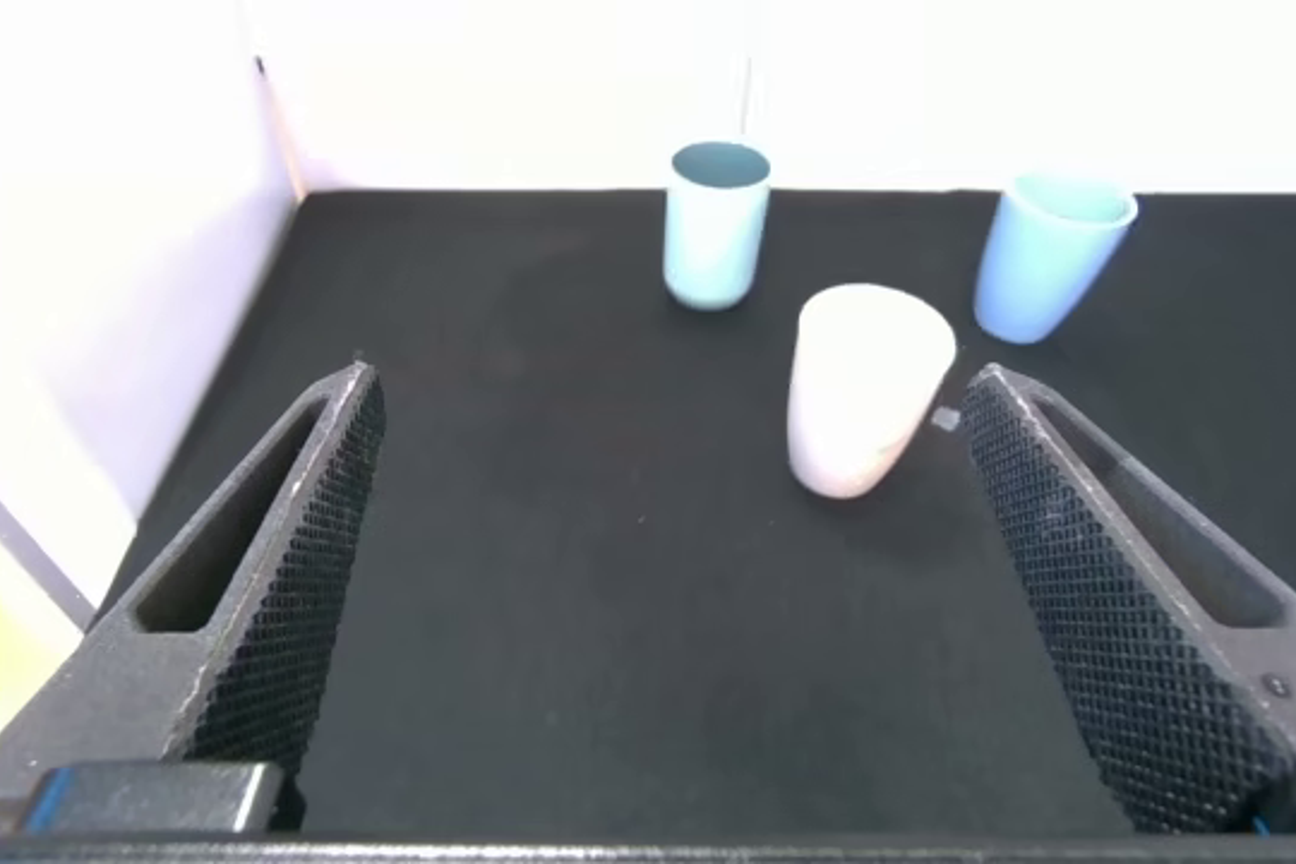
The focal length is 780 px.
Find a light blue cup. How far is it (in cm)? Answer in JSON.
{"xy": [1050, 255], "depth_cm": 47.7}
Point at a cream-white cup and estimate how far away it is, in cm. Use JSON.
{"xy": [865, 387], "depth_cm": 37.4}
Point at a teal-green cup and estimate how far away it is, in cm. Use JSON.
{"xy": [716, 226], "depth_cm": 51.4}
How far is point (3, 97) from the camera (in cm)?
36.5
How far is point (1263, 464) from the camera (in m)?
0.462
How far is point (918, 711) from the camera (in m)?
0.355
